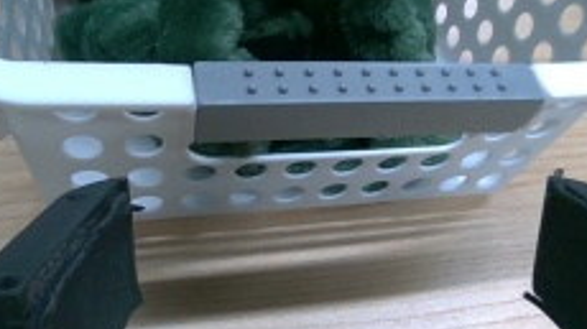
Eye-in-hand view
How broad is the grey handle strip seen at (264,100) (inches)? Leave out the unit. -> 0.6
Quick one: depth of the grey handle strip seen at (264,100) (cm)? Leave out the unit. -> 10.9
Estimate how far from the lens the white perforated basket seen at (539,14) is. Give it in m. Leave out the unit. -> 0.180
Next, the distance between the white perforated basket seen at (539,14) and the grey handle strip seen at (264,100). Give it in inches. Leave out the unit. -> 4.7
